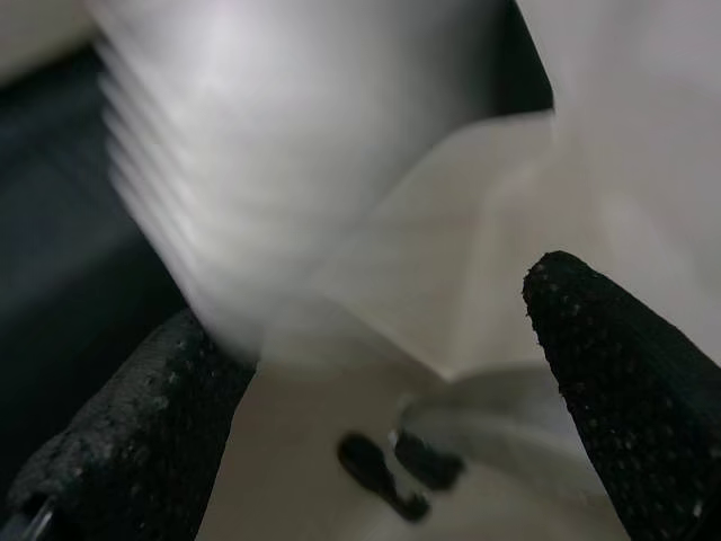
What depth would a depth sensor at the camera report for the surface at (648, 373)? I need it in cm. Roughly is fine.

The scene depth at the surface at (648, 373) is 7 cm.

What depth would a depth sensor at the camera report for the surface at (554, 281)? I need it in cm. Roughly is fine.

The scene depth at the surface at (554, 281) is 9 cm.

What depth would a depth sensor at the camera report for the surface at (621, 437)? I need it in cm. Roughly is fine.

The scene depth at the surface at (621, 437) is 7 cm.

